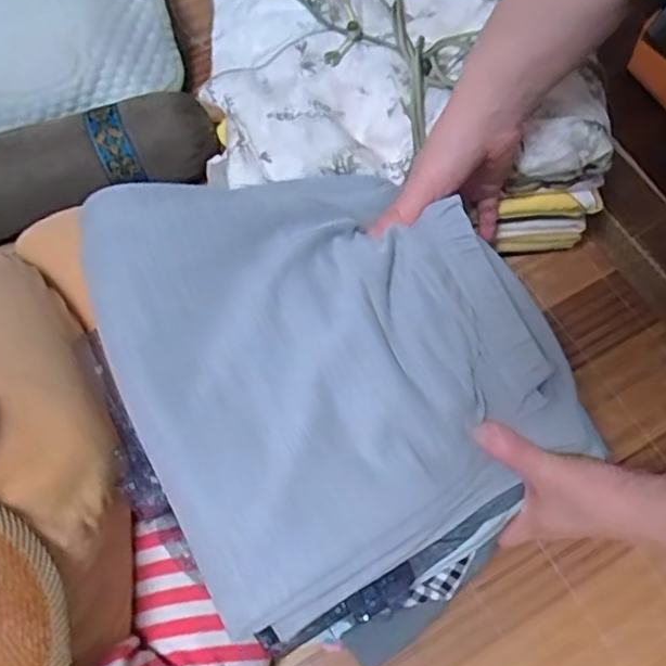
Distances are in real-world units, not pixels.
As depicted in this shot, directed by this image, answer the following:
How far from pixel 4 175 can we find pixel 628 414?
0.585 meters

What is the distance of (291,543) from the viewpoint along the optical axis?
14.27 inches

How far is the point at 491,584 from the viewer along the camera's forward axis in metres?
0.489

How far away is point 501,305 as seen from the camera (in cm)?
39.8

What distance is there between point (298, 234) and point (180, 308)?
0.299 feet

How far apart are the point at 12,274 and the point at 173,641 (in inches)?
11.05

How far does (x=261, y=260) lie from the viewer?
16.64 inches

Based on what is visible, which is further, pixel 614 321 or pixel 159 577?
pixel 614 321

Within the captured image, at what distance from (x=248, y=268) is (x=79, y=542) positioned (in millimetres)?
190

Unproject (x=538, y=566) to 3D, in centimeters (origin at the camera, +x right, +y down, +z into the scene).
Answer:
(16.3, 18.5, 49.2)

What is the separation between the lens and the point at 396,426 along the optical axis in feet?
1.253

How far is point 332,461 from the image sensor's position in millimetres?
374

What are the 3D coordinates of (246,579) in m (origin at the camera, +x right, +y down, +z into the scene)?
(-0.046, 0.135, 0.355)

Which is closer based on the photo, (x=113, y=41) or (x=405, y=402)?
(x=405, y=402)

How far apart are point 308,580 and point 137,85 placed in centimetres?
53.7

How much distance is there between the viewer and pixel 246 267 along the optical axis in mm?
418

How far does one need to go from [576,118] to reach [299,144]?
21.0cm

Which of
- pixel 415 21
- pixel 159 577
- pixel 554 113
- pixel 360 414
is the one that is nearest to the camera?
pixel 360 414

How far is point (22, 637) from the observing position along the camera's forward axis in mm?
347

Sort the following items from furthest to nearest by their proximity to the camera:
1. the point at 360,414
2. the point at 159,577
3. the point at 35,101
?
the point at 35,101
the point at 159,577
the point at 360,414

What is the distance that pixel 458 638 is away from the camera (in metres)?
0.474

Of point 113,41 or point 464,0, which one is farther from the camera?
point 113,41

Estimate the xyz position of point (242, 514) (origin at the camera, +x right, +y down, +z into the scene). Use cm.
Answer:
(-4.8, 10.1, 36.3)
